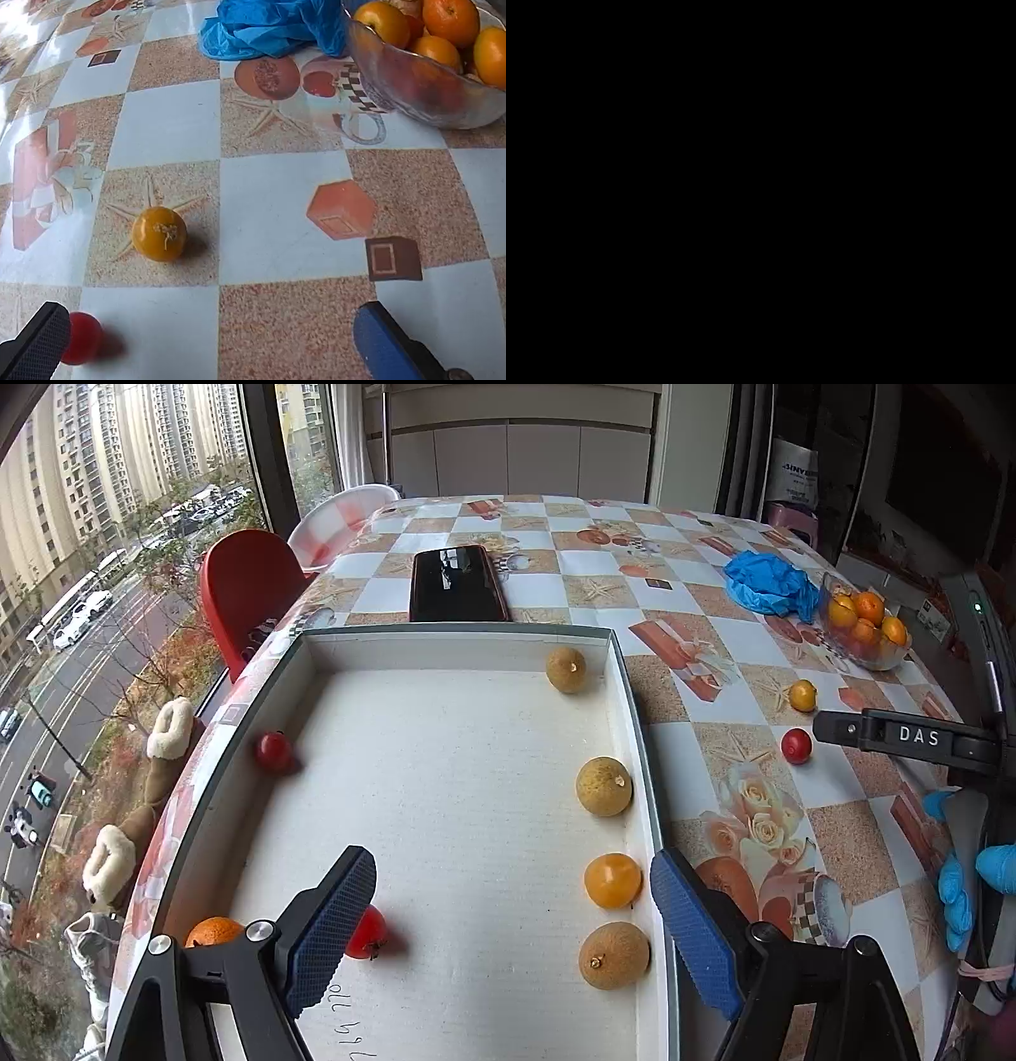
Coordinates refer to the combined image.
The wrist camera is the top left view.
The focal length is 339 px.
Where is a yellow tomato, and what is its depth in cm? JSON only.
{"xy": [159, 232], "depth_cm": 13.2}
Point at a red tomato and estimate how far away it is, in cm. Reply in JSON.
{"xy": [80, 337], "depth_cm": 11.8}
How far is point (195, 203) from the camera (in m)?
0.159
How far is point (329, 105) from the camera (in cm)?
18.0
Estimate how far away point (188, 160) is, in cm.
17.4
